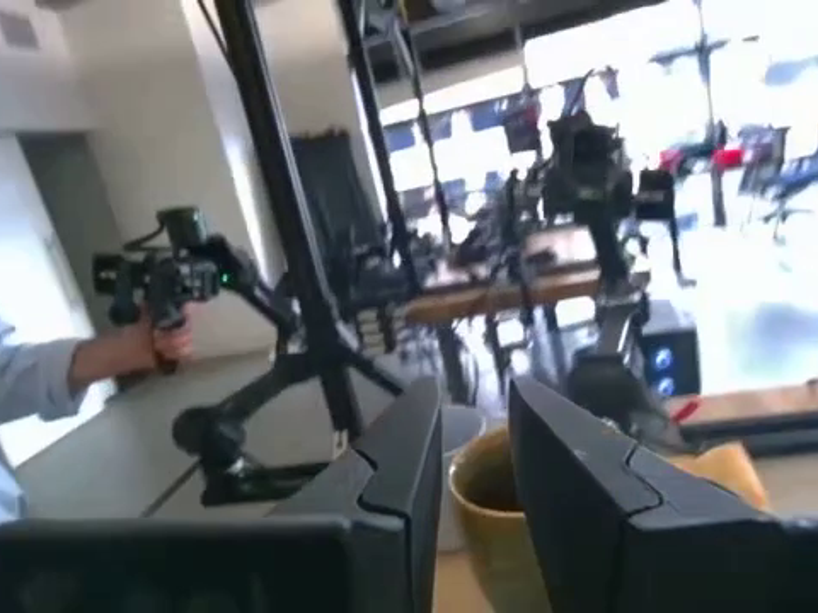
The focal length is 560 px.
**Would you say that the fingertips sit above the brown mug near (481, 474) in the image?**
yes

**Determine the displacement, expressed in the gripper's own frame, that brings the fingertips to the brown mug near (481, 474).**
right by 1.9 cm; down by 17.4 cm; forward by 20.4 cm

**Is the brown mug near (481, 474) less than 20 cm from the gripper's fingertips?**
no

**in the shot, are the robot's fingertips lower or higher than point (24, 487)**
higher

